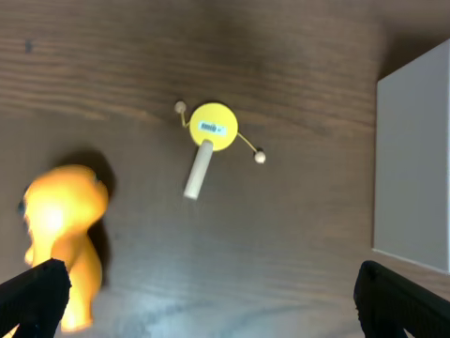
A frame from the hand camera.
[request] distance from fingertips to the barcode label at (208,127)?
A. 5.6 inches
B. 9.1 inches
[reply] B. 9.1 inches
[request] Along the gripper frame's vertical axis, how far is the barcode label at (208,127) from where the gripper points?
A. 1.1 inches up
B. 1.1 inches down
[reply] B. 1.1 inches down
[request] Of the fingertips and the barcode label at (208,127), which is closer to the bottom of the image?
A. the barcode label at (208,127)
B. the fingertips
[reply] B. the fingertips
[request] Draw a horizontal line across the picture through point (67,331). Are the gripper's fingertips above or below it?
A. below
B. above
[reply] B. above
